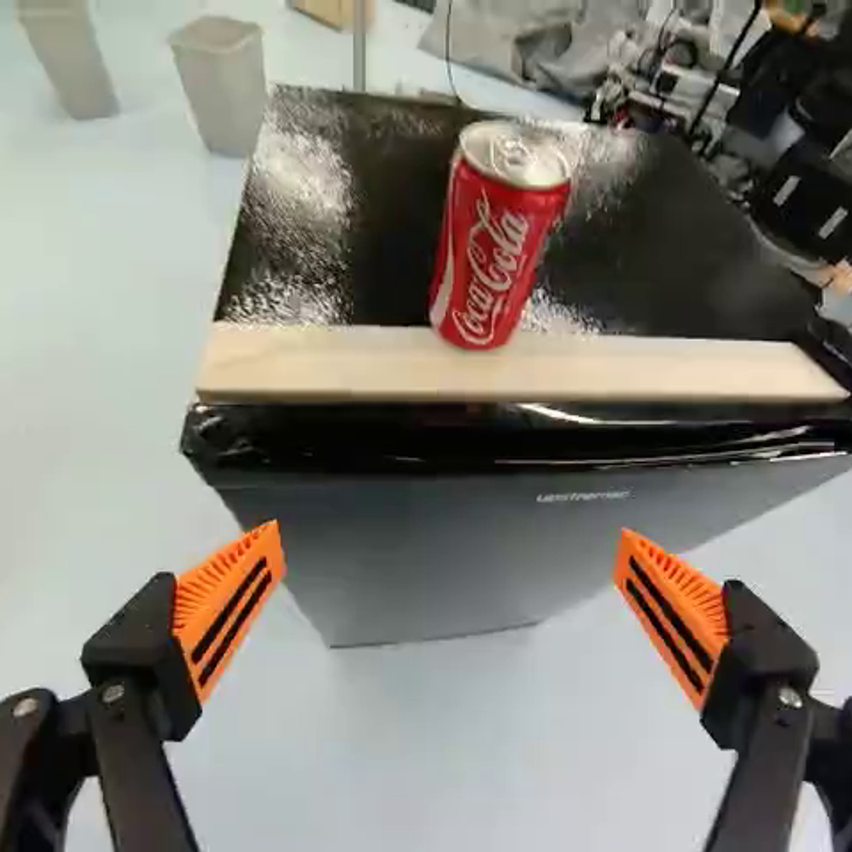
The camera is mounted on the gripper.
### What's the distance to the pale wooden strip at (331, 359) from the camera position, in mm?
252 millimeters

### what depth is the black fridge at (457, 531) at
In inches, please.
13.4 inches

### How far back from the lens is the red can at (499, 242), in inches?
8.1 inches

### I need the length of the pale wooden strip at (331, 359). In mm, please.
425 millimeters

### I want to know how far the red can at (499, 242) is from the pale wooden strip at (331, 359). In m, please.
0.117 meters

